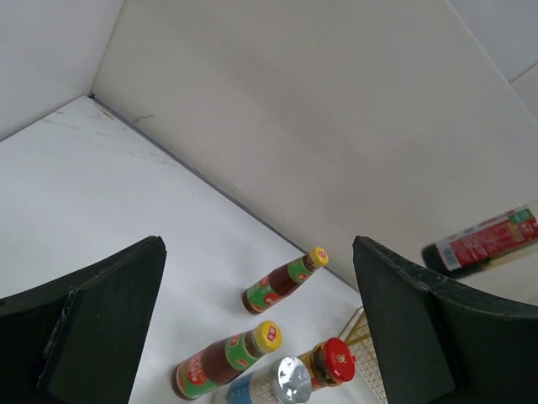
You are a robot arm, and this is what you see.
Is the tool tip left of the silver-capped jar near <282, 382>?
[1] No
[2] Yes
2
How far back from the lens is the silver-capped jar near <282, 382>?
[1] 3.3 inches
[2] 33.1 inches
[3] 15.4 inches
[4] 7.2 inches
3
